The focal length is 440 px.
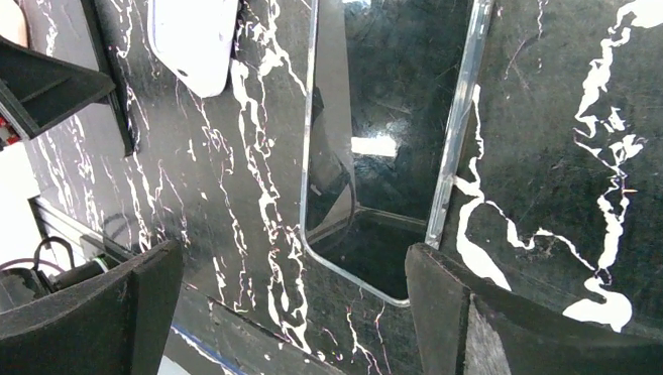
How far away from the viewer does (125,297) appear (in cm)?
10.0

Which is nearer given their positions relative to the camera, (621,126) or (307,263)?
(621,126)

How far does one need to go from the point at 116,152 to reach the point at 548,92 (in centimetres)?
37.3

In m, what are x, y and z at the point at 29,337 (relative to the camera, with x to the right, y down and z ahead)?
(-0.049, 0.024, 0.068)

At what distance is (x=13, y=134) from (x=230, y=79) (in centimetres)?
17.5

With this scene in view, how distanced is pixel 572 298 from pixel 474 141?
0.068 meters

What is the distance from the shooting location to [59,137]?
0.522 meters

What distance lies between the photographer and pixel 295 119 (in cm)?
23.2

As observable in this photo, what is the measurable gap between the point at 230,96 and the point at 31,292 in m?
0.352

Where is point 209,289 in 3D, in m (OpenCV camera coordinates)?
(-0.104, 0.087, 0.366)

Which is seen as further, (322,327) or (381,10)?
(322,327)

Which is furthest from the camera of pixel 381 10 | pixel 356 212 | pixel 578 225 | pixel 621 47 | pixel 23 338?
pixel 356 212

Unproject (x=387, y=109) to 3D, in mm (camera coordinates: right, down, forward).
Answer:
(24, -34, 191)

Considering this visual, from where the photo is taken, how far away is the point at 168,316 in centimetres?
13.1

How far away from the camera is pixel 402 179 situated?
197 millimetres

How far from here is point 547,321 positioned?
0.080 m

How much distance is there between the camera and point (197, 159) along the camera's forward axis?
12.31 inches

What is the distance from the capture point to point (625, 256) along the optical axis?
0.147m

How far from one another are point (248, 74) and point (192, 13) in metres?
0.051

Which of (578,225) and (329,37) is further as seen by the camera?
(329,37)

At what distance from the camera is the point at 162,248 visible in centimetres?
13.1

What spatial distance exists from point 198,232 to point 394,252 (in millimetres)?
191

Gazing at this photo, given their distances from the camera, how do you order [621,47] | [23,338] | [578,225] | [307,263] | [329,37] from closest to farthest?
[23,338] < [621,47] < [578,225] < [329,37] < [307,263]
